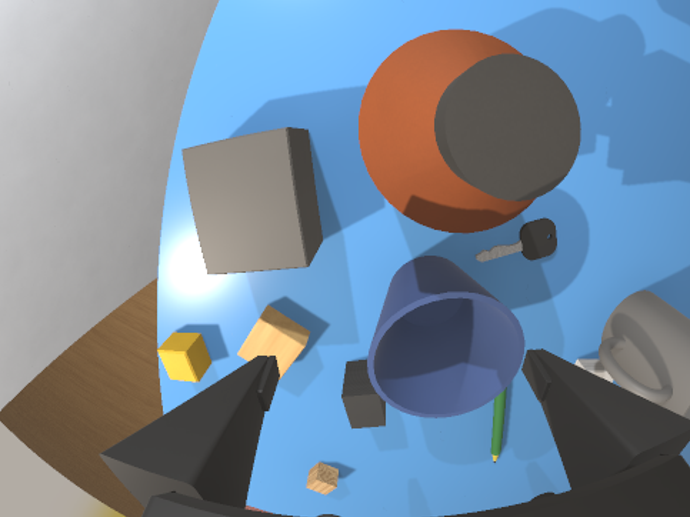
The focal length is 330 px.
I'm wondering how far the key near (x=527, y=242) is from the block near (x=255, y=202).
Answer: 17.0 cm
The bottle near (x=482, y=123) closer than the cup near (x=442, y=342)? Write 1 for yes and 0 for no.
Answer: 1
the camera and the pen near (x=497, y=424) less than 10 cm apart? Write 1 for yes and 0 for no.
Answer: 0
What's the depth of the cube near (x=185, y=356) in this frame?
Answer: 22.7 cm
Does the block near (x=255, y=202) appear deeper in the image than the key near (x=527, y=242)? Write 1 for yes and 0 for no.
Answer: 0
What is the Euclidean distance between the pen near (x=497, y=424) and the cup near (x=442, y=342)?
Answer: 12.3 cm
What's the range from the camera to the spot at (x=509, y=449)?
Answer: 27.4 cm
